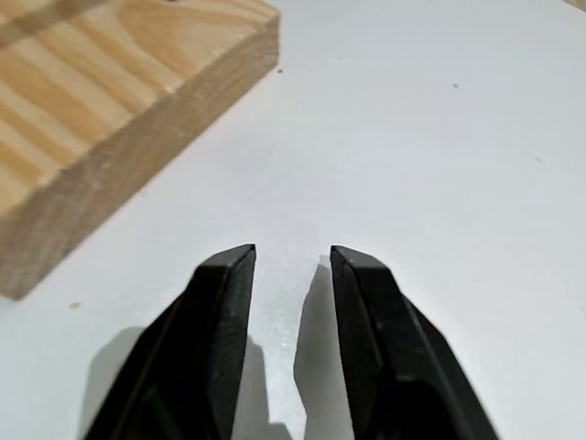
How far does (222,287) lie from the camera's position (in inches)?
2.66

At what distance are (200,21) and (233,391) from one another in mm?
161

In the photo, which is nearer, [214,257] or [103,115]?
[214,257]

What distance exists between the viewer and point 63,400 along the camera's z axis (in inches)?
3.39

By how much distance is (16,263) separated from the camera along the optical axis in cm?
8.9

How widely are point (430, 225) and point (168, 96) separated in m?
0.126

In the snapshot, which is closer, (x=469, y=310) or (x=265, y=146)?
(x=469, y=310)

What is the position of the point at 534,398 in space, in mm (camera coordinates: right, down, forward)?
(89, 60, 101)

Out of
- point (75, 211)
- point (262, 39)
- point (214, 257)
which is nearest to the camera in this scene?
point (214, 257)

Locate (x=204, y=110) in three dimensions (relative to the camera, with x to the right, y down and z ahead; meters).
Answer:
(-0.043, -0.061, 0.134)

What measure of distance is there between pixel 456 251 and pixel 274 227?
0.268 feet

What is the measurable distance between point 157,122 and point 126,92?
0.048ft

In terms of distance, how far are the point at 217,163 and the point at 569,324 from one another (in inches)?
6.56

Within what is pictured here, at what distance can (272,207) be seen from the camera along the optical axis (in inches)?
4.88

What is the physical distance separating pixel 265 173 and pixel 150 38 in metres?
0.078

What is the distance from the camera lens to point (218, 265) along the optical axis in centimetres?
7.3

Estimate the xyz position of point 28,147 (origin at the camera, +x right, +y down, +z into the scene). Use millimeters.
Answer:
(-87, -29, 91)

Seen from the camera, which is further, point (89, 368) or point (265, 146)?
point (265, 146)

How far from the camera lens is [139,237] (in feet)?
0.364

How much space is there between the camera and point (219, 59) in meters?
0.127

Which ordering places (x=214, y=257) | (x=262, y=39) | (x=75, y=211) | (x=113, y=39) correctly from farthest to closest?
(x=262, y=39), (x=113, y=39), (x=75, y=211), (x=214, y=257)

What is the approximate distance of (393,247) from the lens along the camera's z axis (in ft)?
0.399

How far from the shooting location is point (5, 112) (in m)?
0.095
